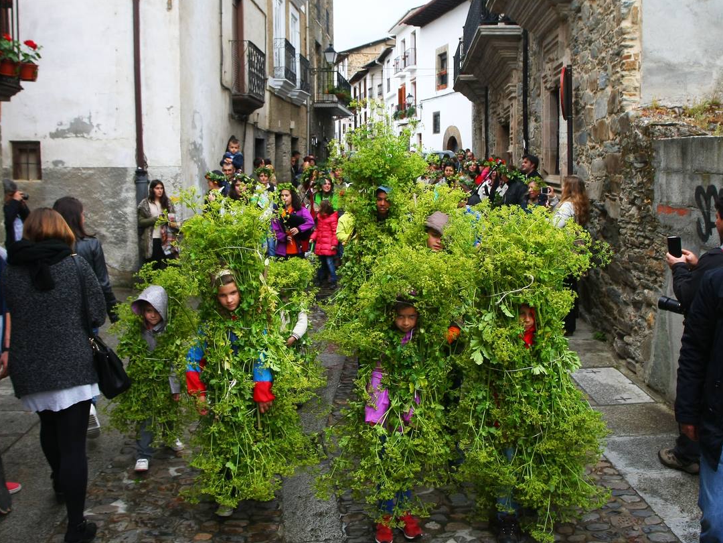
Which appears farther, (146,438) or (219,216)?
(146,438)

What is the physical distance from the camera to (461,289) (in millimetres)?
4123

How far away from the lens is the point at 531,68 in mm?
13663

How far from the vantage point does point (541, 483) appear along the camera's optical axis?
3933 mm

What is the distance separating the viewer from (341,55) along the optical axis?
125 feet

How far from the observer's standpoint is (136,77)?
469 inches

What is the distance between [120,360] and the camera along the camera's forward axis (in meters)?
4.40

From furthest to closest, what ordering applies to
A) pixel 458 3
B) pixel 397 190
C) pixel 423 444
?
pixel 458 3 → pixel 397 190 → pixel 423 444

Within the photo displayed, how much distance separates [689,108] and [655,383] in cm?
279

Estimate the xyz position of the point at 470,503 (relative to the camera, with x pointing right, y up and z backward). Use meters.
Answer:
(0.65, -1.39, -4.70)

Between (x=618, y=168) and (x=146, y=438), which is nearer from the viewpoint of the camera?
(x=146, y=438)

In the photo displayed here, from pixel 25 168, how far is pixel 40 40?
1.93m

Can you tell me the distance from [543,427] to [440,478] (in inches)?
26.6

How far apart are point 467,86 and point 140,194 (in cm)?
1371

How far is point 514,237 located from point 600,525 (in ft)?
5.54

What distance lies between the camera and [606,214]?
832 centimetres

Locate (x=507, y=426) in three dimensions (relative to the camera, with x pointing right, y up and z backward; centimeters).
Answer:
(75, -79, -400)

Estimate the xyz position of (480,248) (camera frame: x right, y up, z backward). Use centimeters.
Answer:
(63, 12, -415)

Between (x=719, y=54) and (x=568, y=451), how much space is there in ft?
17.4

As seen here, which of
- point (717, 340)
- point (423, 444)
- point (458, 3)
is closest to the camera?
point (717, 340)

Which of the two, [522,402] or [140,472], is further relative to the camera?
[140,472]

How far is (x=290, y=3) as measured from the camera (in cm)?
2303

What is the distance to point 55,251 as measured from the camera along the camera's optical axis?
162 inches
